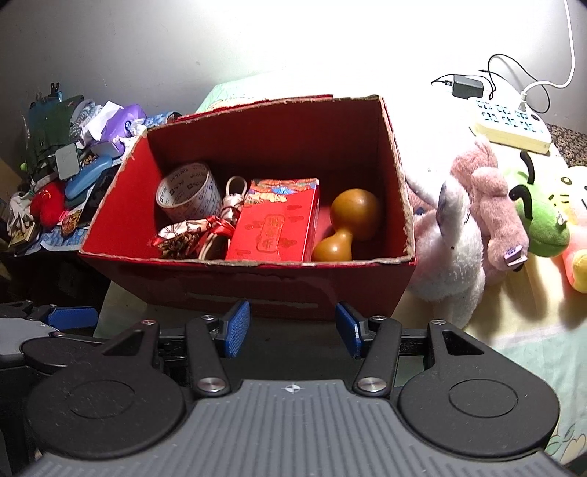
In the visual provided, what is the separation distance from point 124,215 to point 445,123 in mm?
510

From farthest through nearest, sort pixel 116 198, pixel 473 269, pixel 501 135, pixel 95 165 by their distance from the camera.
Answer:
pixel 95 165 → pixel 501 135 → pixel 116 198 → pixel 473 269

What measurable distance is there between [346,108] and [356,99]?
1.6 cm

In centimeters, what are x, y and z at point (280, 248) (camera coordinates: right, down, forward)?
(-1.3, 1.0, 27.0)

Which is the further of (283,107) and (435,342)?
(283,107)

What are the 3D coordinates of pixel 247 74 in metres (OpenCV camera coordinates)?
(-0.122, -0.422, 0.610)

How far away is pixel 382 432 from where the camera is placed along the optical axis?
0.134 feet

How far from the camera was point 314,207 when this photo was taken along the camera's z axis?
0.986ft

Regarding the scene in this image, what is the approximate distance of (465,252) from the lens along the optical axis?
0.165 m

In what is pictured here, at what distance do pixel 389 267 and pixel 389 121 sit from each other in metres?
0.145

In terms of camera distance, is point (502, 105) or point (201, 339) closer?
point (201, 339)

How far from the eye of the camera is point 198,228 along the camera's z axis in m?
0.283

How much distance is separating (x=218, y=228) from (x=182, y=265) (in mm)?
121

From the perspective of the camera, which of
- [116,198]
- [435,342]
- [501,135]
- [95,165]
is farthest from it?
[95,165]

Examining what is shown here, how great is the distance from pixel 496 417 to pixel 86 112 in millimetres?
894

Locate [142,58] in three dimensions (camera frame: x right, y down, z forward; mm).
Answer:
(-421, -498, 552)

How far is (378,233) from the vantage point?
0.956 ft

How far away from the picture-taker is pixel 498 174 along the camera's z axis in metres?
0.205

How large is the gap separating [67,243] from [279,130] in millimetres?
523

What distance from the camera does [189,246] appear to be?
0.284 m

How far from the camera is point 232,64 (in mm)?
586

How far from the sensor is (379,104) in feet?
0.807
